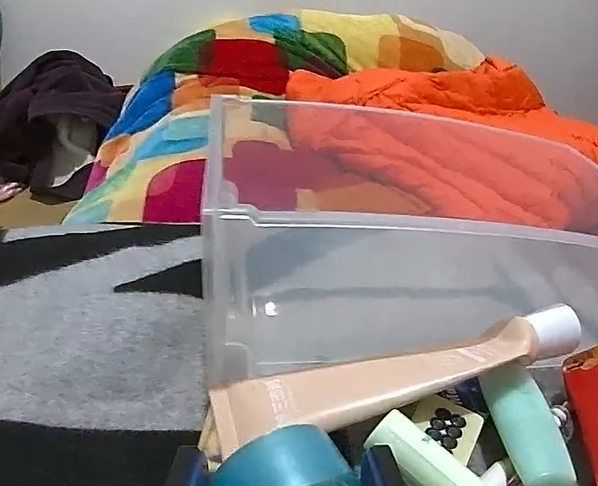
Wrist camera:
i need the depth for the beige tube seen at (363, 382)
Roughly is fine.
150 mm
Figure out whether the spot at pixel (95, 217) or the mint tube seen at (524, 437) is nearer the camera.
The mint tube seen at (524, 437)
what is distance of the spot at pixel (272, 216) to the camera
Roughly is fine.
141 mm
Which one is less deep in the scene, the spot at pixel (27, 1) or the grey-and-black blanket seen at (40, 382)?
The grey-and-black blanket seen at (40, 382)
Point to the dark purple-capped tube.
I can't see the dark purple-capped tube here.
